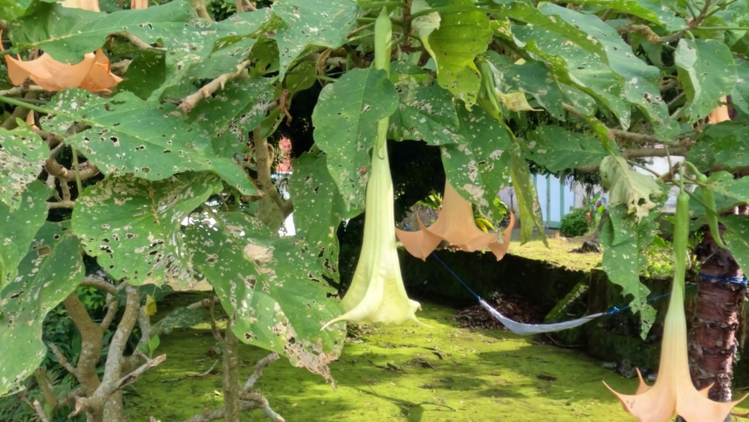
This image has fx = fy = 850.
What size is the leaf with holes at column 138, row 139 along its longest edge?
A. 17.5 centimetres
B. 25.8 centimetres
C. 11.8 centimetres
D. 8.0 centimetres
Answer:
B.
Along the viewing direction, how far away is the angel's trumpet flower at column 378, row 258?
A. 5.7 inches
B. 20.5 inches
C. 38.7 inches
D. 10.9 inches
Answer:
C.
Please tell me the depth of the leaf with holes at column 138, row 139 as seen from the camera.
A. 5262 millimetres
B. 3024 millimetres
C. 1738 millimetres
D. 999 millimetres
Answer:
D.
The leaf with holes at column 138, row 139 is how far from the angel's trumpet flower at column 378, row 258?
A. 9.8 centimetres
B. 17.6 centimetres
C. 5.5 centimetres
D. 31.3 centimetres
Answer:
D.
